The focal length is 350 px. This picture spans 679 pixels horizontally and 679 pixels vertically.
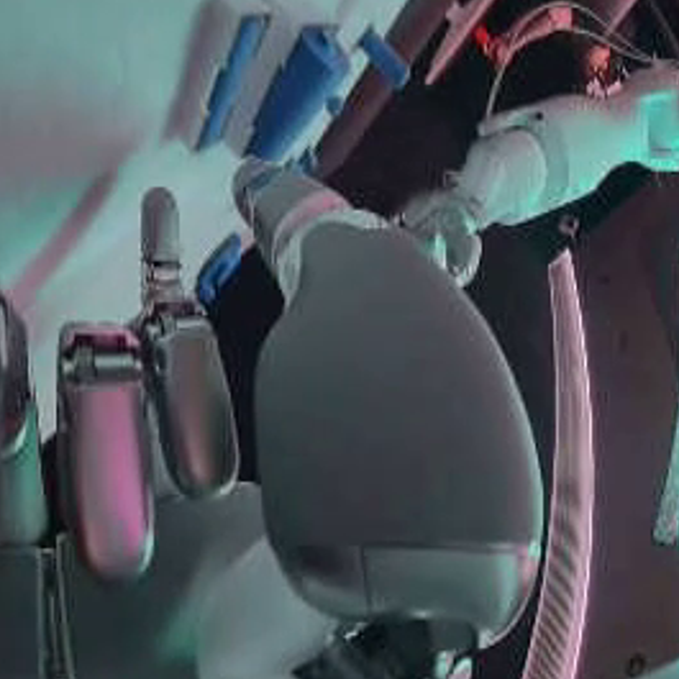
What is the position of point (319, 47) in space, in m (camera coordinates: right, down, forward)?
(-0.003, -0.097, 0.124)

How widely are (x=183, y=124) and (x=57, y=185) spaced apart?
58 mm

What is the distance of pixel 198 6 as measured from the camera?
8.3 centimetres

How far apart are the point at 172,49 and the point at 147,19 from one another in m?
0.019

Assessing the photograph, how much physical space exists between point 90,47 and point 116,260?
4.48 inches

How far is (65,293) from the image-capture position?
5.00 inches

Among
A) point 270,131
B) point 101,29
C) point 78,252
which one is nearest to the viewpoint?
point 101,29

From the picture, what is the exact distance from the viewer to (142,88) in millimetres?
88

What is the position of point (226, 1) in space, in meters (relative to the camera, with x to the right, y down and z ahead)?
(-0.032, -0.090, 0.087)

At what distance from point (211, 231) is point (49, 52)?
22.9cm

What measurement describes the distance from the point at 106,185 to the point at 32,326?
71 millimetres

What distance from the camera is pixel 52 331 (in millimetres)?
138

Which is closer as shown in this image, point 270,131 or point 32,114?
point 32,114

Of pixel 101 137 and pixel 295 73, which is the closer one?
pixel 101 137

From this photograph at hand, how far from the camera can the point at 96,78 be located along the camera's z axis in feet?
0.221

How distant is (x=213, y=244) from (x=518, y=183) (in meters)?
0.380

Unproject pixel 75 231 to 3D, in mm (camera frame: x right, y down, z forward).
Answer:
(-104, -33, 106)

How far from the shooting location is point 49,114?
0.060m

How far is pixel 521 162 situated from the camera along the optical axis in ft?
1.313

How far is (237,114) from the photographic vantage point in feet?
0.443

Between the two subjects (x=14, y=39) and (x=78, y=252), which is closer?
(x=14, y=39)

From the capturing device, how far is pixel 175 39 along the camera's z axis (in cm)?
8.5

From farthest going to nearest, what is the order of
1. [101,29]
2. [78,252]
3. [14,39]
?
[78,252] → [101,29] → [14,39]
